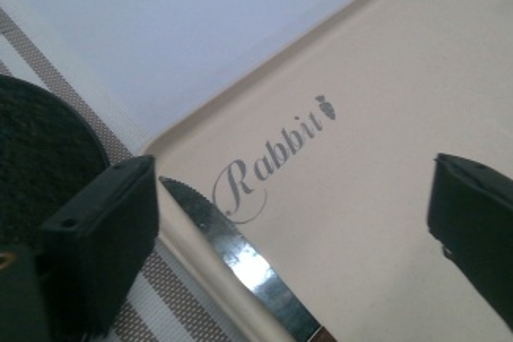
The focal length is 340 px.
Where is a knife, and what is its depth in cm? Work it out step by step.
Location: (244, 260)
Opposite edges: (233, 271), (257, 250)
Span in pixels = √((257 − 233)² + (271 − 250)²) = 32 px
Actual span ≈ 1.5 cm
Distance from the camera = focal length × actual span ÷ span in pixels = 340 × 1.5 ÷ 32 = 15.9 cm
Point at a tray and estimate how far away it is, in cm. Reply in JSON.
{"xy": [442, 70], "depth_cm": 24.3}
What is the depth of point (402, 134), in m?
0.212
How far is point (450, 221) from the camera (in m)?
0.085
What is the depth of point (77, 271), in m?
0.065
